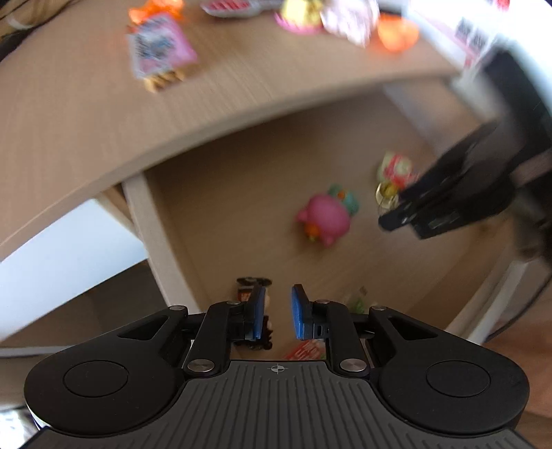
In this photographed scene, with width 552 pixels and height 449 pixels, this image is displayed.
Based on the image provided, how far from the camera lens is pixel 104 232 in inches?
6.73

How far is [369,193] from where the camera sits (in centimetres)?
30.5

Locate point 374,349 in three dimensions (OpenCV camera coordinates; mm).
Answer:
(34, 42, 82)

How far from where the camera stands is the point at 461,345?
0.061 m

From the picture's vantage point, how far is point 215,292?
24.6cm

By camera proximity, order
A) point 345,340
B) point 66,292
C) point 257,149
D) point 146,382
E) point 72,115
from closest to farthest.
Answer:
point 146,382, point 345,340, point 72,115, point 66,292, point 257,149

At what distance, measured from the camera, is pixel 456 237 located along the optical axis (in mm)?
308

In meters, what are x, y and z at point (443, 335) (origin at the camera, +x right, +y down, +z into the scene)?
(0.054, 0.033, 0.067)

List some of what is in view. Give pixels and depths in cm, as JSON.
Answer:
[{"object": "pink snack pack", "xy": [159, 48], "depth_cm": 15.5}]

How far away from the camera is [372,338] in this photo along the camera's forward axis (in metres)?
0.086

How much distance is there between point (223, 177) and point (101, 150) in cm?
15.1

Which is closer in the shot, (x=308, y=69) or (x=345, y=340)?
(x=345, y=340)

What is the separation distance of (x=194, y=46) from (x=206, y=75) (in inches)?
2.04

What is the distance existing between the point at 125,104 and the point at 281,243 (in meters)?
0.199

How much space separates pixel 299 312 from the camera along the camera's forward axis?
10.7 centimetres

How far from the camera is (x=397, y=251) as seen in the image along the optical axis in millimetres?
287

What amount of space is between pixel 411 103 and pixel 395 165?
0.456ft

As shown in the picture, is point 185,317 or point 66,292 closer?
point 185,317
